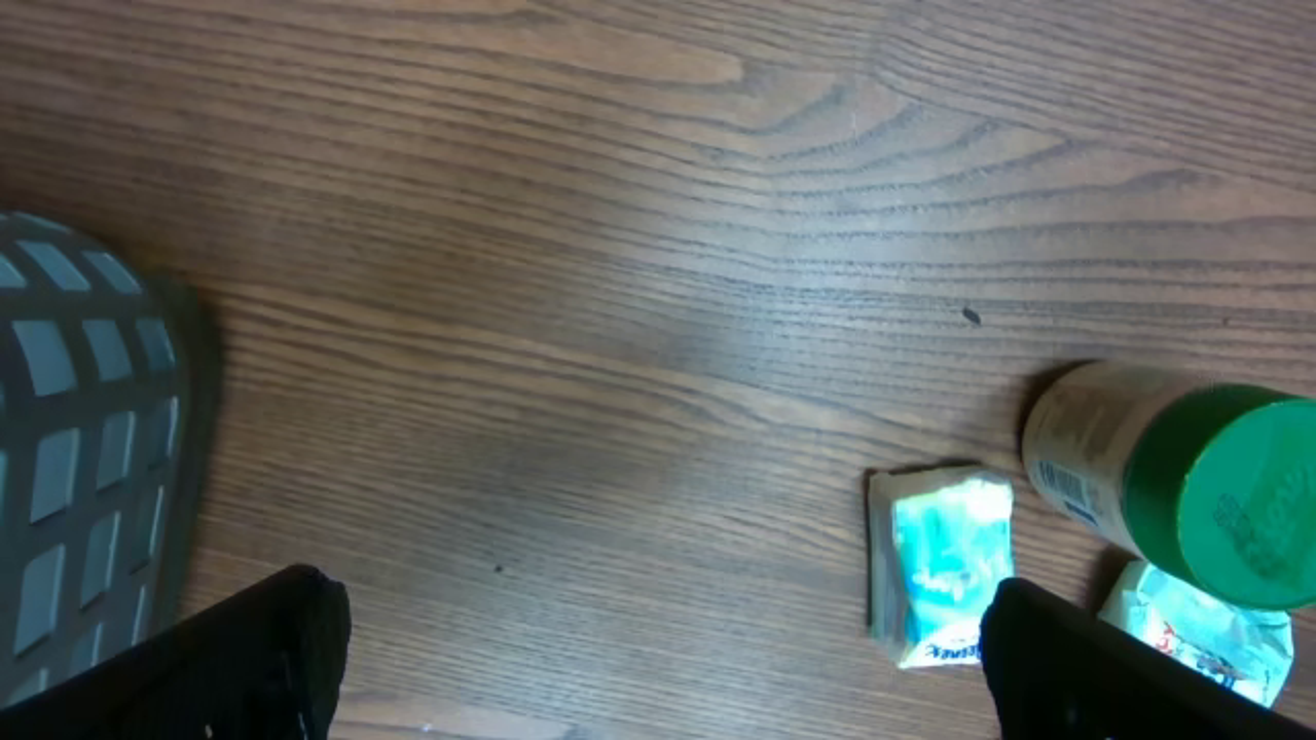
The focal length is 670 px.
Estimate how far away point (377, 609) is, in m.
0.28
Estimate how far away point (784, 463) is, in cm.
27.5
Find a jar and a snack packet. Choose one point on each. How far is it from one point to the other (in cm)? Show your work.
Jar: pixel (1166, 451), depth ≈ 20.1 cm
Snack packet: pixel (938, 510), depth ≈ 24.9 cm
Difference across the image ≈ 5.7 cm
Depth difference = 24.9 − 20.1 = 4.8 cm
Distance = √(difference across the image² + depth difference²) = √(5.7² + 4.8²) = 7.5 cm
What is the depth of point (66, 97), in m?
0.25
